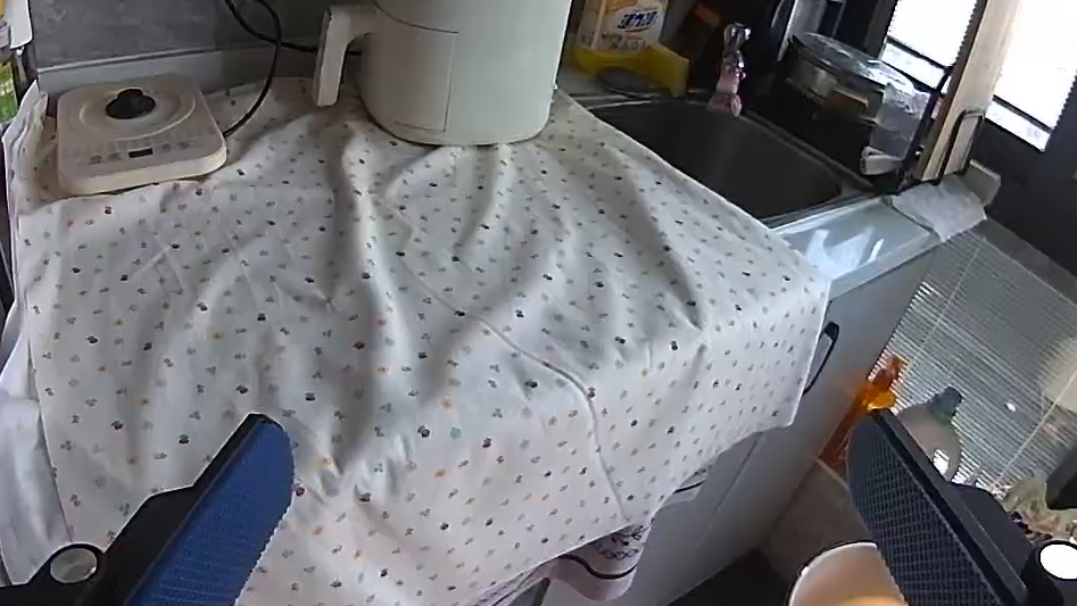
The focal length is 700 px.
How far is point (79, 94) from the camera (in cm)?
62.7
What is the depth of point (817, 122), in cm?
98.5
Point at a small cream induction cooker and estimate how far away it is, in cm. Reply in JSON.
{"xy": [135, 144], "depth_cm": 57.2}
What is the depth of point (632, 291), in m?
0.58
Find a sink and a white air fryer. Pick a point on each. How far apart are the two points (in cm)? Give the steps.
Sink: pixel (727, 156), depth ~ 106.2 cm
White air fryer: pixel (465, 19), depth ~ 66.3 cm
Gap in the image plane ~ 36.2 cm
Depth gap = 106.2 - 66.3 = 39.9 cm
Total distance = sqrt(gap in the image plane**2 + depth gap**2) = sqrt(36.2**2 + 39.9**2) = 53.9 cm
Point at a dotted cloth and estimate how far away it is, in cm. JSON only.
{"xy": [397, 292], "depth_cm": 52.5}
